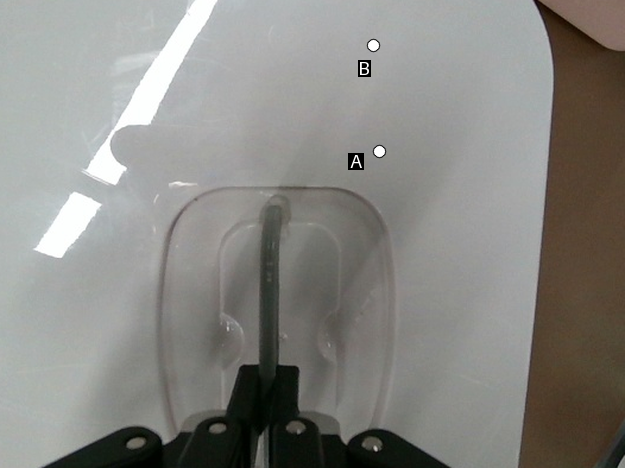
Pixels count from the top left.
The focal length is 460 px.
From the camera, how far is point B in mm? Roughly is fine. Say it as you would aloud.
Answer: one hundred eighty-one millimetres
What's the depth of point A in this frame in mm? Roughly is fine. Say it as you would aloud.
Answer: one hundred ninety millimetres
